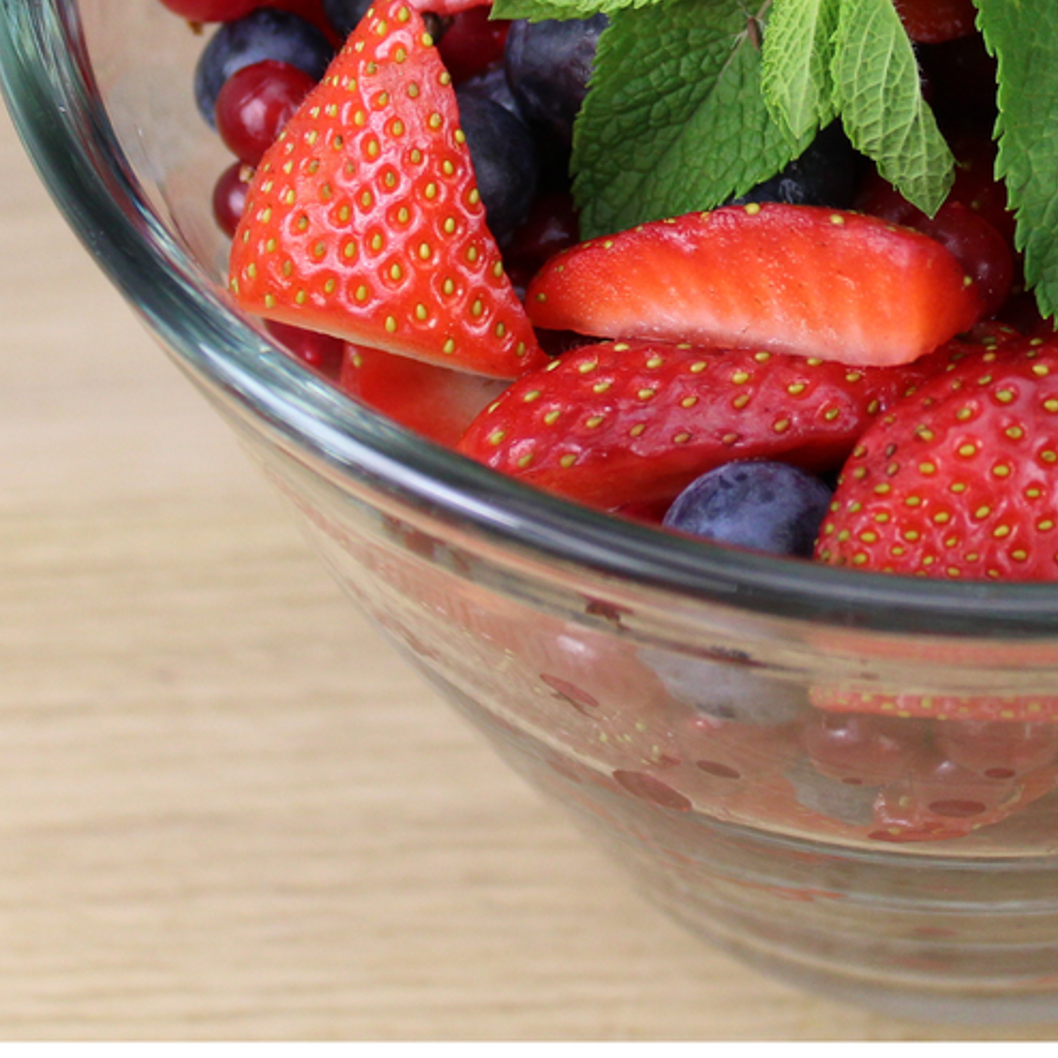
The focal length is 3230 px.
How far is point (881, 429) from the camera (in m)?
0.249
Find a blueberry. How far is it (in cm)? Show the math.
Location: (752, 508)
Endpoints: (671, 506), (829, 508)
Span in the image = sqrt((829 - 671)^2 + (508 - 506)^2) = 158 px
Real span: about 1.2 cm
Distance from the camera = focal length * real span / span in the image = 3230 * 1.2 / 158 = 24.5 cm
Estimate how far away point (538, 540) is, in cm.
22.6
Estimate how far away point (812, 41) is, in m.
0.252
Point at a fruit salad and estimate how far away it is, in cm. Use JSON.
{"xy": [1029, 5], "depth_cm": 25.3}
